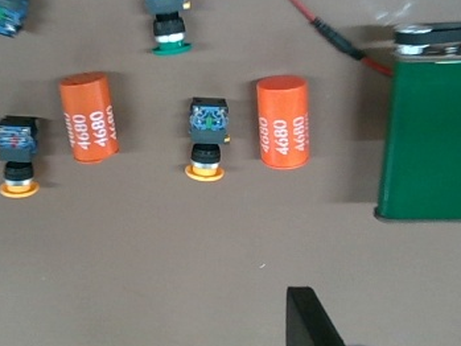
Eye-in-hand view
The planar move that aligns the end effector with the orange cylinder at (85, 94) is 69 mm left and 47 mm up.
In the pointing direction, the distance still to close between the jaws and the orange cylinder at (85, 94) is 312 mm.
